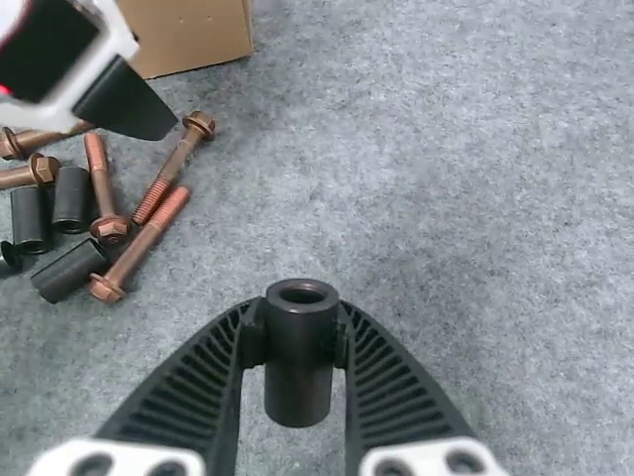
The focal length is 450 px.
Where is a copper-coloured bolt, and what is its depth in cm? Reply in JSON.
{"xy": [104, 287], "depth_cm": 22.5}
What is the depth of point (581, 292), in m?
0.243
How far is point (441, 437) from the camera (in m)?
0.081
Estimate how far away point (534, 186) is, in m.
0.267
